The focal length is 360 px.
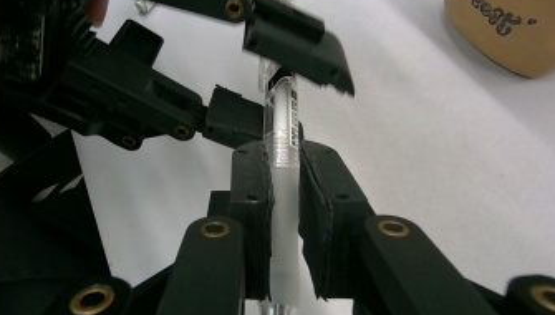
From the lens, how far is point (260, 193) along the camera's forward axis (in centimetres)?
7.8

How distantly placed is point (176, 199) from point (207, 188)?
0.065 ft

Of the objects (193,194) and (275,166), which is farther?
(193,194)

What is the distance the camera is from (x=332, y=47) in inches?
4.24

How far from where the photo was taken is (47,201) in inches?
11.80

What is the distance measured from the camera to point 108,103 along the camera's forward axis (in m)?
0.126

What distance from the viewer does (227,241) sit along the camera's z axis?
6.6cm

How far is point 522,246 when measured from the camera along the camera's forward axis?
0.573 ft

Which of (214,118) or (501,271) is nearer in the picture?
(214,118)

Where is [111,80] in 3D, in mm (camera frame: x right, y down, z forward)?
(-59, -27, 123)

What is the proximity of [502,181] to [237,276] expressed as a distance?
0.175 meters

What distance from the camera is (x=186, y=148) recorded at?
0.219m

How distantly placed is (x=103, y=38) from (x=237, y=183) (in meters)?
0.244

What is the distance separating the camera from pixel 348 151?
0.204m

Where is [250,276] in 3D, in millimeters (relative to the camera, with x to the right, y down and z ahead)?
(-6, 25, 76)

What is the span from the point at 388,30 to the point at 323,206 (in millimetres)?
187

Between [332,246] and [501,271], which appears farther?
[501,271]

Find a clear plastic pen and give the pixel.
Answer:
(280, 126)
